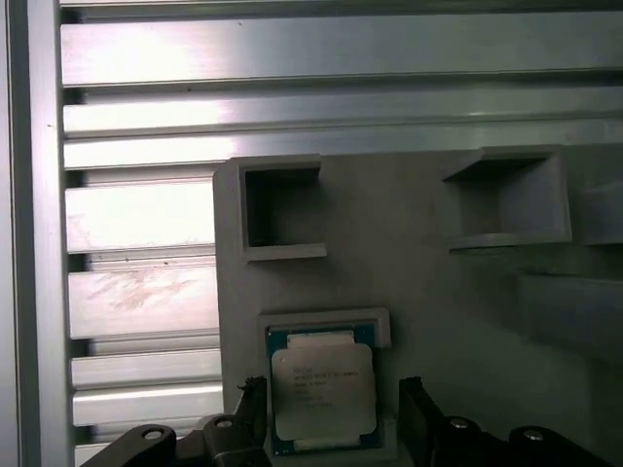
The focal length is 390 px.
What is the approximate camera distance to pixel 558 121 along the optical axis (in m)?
0.194

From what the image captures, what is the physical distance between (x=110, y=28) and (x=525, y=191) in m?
0.207

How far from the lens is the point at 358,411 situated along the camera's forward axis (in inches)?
6.34

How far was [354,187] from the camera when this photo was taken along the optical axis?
0.182 metres

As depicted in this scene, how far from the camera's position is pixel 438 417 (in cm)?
11.4

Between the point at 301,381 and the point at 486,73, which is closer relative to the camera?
the point at 301,381

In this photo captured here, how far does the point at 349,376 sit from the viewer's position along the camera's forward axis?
161mm

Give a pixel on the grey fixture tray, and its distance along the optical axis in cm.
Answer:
(419, 291), 18.0 cm

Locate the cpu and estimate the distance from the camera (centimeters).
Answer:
[321, 388], 16.0 centimeters

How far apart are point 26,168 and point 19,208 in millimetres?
19

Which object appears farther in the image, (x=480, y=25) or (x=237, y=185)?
(x=480, y=25)

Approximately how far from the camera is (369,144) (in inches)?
7.43

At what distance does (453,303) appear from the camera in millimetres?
181

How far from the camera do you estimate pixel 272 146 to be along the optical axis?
7.36 inches

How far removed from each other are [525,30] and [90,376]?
27.3 cm

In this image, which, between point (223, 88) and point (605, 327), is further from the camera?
point (223, 88)

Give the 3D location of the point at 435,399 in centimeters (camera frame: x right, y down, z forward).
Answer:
(5.8, 7.5, 17.8)

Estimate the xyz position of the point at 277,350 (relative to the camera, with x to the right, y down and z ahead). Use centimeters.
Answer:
(-1.3, 4.7, 16.2)

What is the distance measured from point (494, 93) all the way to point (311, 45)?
9.5 cm
